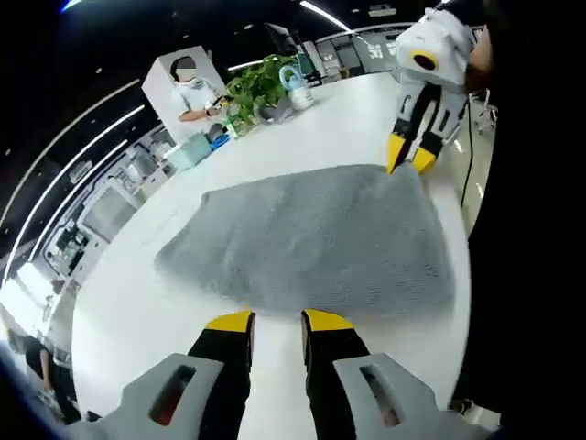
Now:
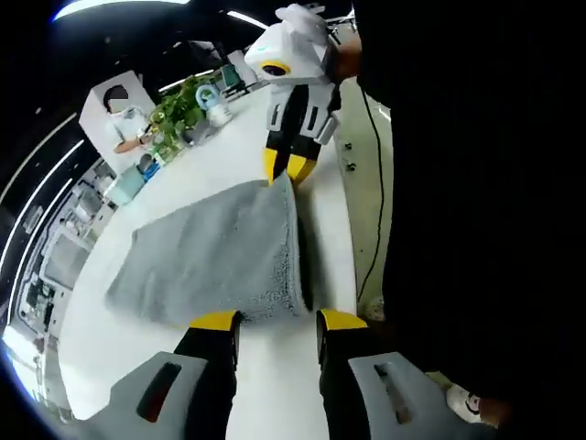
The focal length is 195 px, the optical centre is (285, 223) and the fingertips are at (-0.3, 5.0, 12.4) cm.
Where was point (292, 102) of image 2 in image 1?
[422, 97]
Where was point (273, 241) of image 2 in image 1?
[405, 228]
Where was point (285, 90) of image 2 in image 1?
[416, 84]
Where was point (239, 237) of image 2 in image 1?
[360, 215]
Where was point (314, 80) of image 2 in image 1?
[452, 86]
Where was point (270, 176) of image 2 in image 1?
[391, 163]
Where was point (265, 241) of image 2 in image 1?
[395, 227]
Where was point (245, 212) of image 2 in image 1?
[369, 193]
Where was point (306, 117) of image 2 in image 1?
[437, 117]
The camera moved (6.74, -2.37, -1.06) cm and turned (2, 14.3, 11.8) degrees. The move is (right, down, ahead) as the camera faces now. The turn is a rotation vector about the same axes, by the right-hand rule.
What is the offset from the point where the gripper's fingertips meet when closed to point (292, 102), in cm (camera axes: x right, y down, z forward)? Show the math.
Match in image 1: (422, 97)
Lens distortion: too large to triangulate
Estimated depth ≈ 18.8 cm
Right of the camera ≈ 0.8 cm
Down from the camera ≈ -13.6 cm
From the fingertips = (right, down, depth) - fingertips = (0.8, -13.6, 18.8) - (-0.3, 5.0, 12.4) = (1.1, -18.6, 6.4) cm
Would closing now pinch that exact spot? no
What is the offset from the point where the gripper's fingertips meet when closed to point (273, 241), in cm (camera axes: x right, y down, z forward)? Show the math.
Match in image 1: (405, 228)
Lens distortion: too large to triangulate
Estimated depth ≈ 16.4 cm
Right of the camera = (x - centre x) · depth / focal length = (273 - 285) · 16.4 / 195 = -1.0 cm
Down from the camera = (y - centre y) · depth / focal length = (241 - 223) · 16.4 / 195 = 1.5 cm
From the fingertips = (right, down, depth) - fingertips = (-1.0, 1.5, 16.4) - (-0.3, 5.0, 12.4) = (-0.7, -3.5, 4.0) cm
Would closing now pinch that exact spot? no
